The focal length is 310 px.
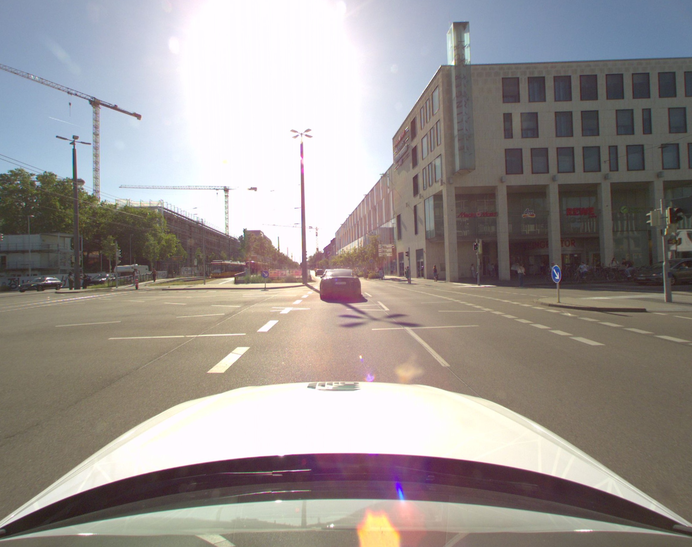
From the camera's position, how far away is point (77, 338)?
688 centimetres

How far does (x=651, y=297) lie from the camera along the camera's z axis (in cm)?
1271

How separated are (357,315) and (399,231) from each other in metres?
39.3

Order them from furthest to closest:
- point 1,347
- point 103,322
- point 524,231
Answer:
1. point 524,231
2. point 103,322
3. point 1,347

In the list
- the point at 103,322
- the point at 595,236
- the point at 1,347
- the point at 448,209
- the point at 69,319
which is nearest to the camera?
the point at 1,347

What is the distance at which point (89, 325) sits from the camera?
841 centimetres

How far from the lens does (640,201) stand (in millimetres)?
35559

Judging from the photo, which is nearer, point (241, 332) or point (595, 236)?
point (241, 332)

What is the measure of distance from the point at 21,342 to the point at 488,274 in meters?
41.0

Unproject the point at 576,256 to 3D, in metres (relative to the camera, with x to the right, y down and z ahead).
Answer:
(26.35, -1.99, 37.75)

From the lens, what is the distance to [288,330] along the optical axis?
24.5 ft

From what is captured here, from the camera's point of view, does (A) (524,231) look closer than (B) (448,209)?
No

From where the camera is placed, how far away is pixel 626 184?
109ft

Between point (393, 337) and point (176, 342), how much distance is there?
4575 millimetres

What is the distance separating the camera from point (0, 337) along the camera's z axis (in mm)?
6898

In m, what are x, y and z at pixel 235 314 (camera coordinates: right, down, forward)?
(-3.64, 1.32, 10.15)

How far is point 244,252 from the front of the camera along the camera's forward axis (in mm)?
34952

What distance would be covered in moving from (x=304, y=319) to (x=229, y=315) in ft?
8.93

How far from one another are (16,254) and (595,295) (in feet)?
232

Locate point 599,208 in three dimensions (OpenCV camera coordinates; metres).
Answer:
(24.69, -6.31, 32.03)

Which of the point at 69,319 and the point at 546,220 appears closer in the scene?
the point at 69,319

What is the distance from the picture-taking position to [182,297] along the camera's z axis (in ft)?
56.6

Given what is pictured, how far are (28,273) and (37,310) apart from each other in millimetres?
43328
